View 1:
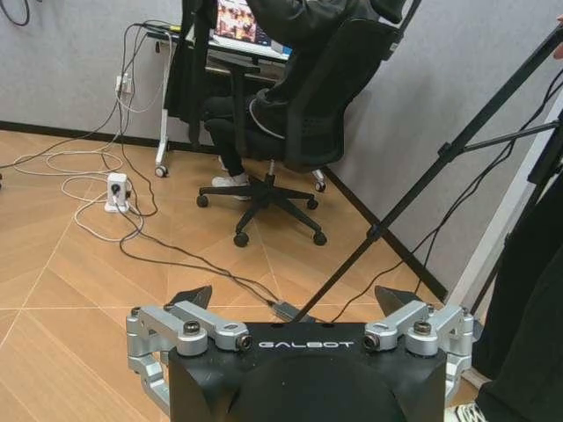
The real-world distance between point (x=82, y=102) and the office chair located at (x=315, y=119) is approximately 1.6 metres.
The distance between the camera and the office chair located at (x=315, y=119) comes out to 1.4 metres.
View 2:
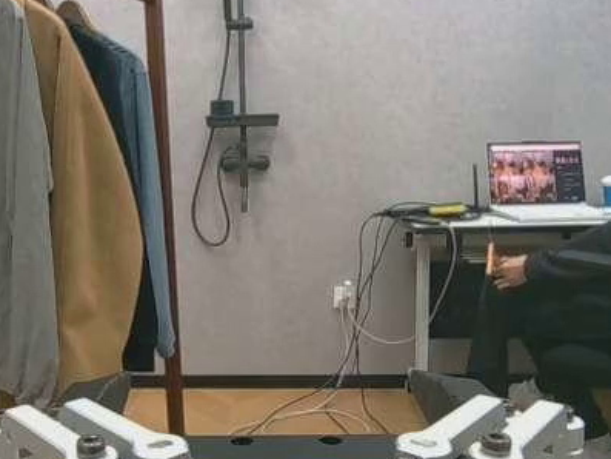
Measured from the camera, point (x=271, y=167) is 2.4 metres away.
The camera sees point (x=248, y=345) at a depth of 2.5 metres.
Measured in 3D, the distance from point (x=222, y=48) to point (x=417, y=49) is 0.7 metres.
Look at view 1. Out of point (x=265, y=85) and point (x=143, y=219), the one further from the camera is point (x=265, y=85).
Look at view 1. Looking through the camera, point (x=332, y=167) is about 2.4 metres away.
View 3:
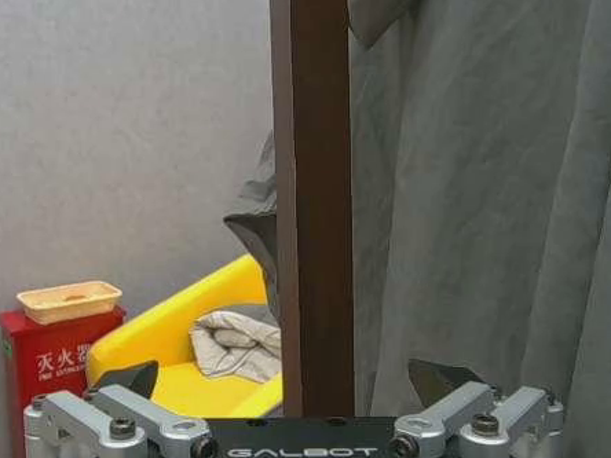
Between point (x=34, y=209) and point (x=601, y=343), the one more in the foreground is point (x=601, y=343).
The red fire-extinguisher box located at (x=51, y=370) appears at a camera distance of 1.5 metres.
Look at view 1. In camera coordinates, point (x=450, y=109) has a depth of 1.4 metres.
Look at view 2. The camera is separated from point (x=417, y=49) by 2.4 metres.
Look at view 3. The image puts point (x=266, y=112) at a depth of 2.3 metres.
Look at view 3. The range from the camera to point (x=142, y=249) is 1.9 metres.
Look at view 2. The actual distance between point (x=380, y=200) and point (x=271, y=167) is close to 0.5 metres.
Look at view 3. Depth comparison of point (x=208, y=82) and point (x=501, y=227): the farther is point (x=208, y=82).
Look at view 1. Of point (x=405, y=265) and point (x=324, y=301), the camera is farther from point (x=405, y=265).
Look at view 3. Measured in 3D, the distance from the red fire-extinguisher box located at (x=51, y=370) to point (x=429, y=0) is 1.6 metres.
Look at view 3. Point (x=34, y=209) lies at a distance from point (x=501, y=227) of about 1.7 metres.
